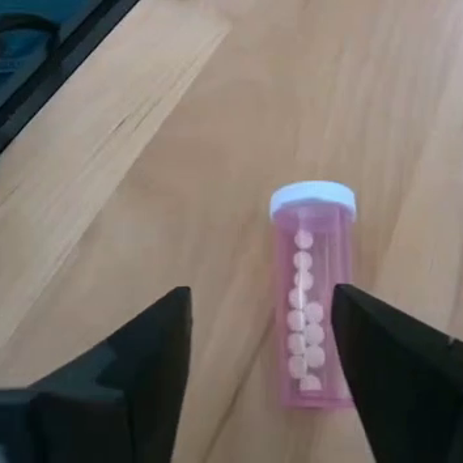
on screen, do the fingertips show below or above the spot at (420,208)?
Below

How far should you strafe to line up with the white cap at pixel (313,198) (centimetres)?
Right by 1.6 cm

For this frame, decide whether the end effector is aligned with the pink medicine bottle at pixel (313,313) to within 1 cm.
No

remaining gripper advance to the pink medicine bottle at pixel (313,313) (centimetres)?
1.5 cm

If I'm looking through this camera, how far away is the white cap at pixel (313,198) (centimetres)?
12.3 cm

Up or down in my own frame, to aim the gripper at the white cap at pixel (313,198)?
Up

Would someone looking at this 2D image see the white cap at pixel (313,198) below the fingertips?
No

